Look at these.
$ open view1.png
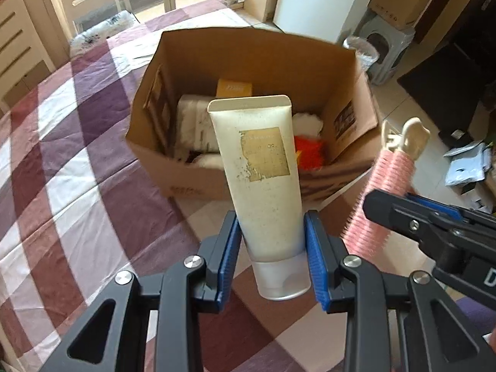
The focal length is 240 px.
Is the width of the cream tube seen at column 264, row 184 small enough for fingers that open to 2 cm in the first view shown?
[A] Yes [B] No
B
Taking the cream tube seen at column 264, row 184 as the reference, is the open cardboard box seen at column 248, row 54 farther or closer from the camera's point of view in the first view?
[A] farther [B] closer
A
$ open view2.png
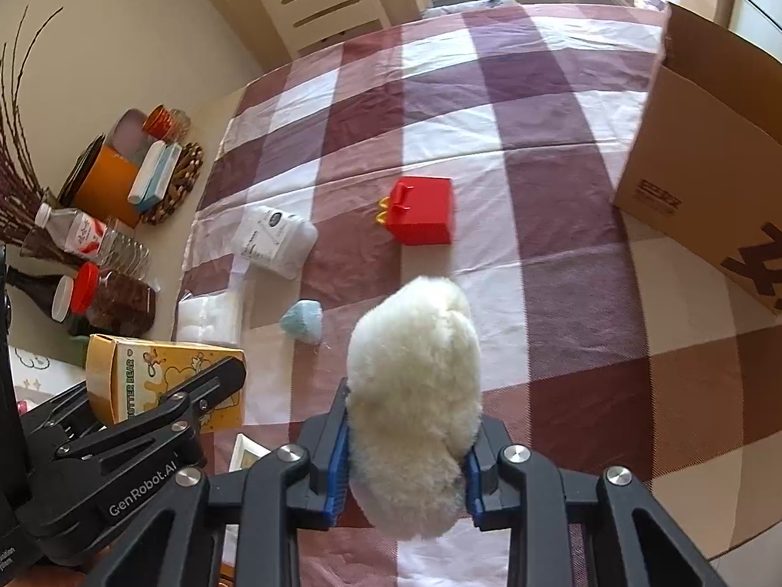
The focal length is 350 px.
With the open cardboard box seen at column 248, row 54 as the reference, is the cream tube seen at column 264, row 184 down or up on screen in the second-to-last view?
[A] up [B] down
B
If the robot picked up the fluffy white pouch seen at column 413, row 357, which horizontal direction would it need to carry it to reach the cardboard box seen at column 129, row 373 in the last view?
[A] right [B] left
B
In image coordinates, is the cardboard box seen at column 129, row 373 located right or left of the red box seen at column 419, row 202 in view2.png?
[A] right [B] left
B
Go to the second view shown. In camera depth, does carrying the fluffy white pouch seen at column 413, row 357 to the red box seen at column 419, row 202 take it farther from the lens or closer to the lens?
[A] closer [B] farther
B
